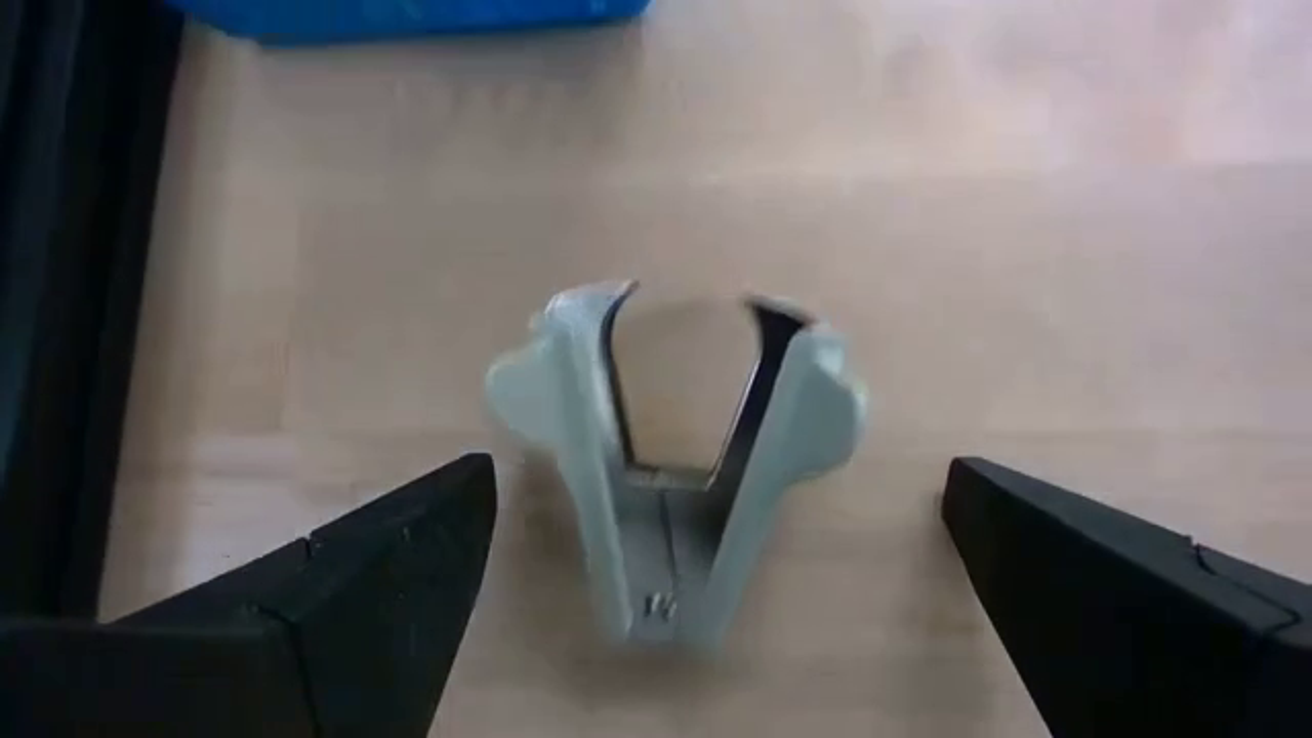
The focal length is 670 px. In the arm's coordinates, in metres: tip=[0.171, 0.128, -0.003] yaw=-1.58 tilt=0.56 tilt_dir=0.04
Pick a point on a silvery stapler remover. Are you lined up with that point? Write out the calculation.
Silvery stapler remover: at (669, 538)
Where the gripper would land: (721, 490)
Error right in the image ≈ -0.009 m
Error up in the image ≈ -0.007 m
Image right, in the arm's axes = (cos(yaw), sin(yaw)) = (cos(-1.58), sin(-1.58)) = (-0.009, -1.000)
Image up, in the arm's axes = (-sin(yaw), cos(yaw)) = (1.000, -0.009)
Move = error right * image right + error up * image up = -0.009 * (-0.009, -1.000) + (-0.007) * (1.000, -0.009) = (-0.007, 0.009) m
Target = tip + move = (0.171, 0.128) + (-0.007, 0.009) = (0.164, 0.137) m
Length of the move = sqrt((-0.007)^2 + 0.009^2) = 0.011 m
Lined up (within 0.02 m)? 0.011 < 0.02, so yes
